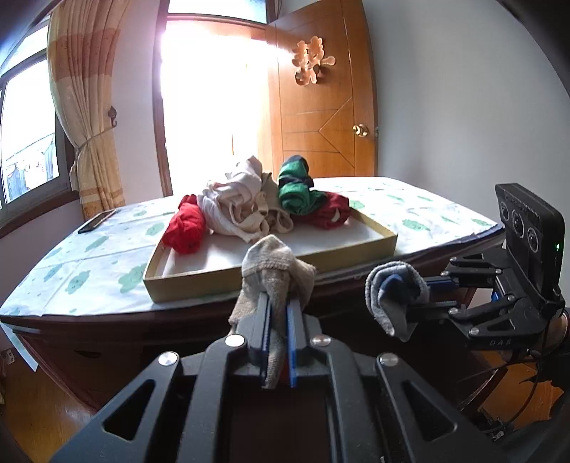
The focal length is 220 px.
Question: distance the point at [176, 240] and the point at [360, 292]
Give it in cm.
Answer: Roughly 24.5 cm in a straight line.

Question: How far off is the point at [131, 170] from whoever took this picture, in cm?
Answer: Close to 95.7 cm.

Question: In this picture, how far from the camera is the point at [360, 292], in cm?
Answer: 23.9 cm.

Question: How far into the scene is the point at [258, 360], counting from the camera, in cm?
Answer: Estimated at 7.4 cm.

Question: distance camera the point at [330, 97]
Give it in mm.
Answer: Approximately 970 mm.

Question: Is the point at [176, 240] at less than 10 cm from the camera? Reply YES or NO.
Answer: NO

